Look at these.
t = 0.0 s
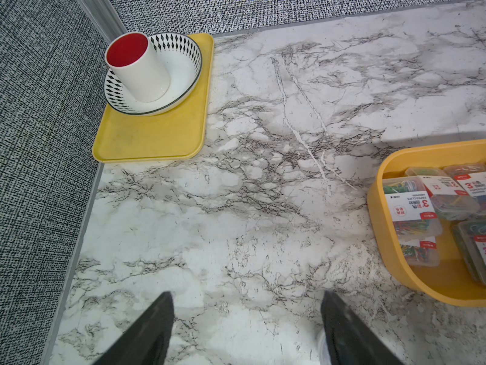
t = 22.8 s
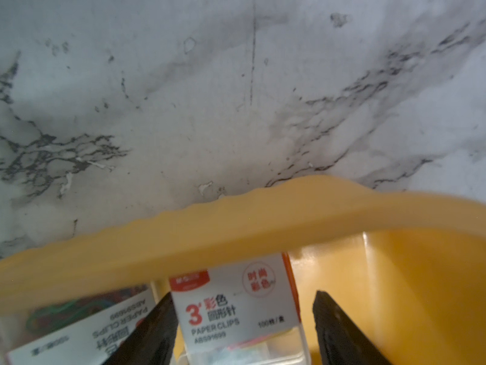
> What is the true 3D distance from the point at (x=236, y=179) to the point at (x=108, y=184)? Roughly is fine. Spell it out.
Sixty-four millimetres.
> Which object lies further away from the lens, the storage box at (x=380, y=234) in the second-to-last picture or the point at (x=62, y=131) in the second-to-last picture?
The point at (x=62, y=131) in the second-to-last picture.
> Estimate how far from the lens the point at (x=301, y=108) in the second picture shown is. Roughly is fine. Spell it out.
Eighty-nine millimetres.
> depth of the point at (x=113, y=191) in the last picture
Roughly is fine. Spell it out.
One hundred two millimetres.
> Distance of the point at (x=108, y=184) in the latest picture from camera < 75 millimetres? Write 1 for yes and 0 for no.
0
